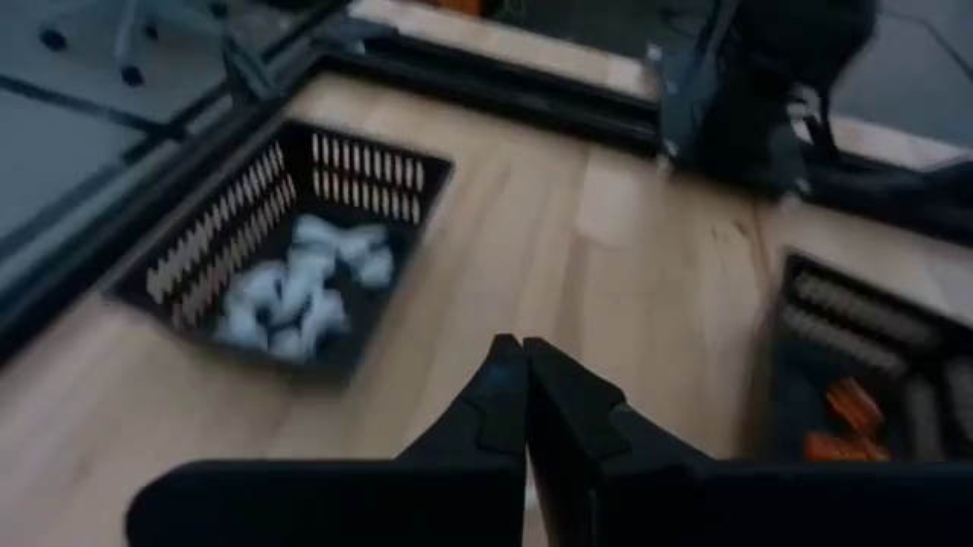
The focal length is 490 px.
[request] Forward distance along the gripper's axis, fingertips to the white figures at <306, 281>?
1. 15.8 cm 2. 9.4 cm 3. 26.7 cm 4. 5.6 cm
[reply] 1
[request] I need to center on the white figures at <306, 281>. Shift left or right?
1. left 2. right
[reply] 1
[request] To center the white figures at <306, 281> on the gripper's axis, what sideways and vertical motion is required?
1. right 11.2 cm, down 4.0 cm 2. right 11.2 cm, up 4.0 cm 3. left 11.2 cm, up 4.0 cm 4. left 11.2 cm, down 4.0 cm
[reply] 4
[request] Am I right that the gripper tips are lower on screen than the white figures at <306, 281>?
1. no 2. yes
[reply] 2
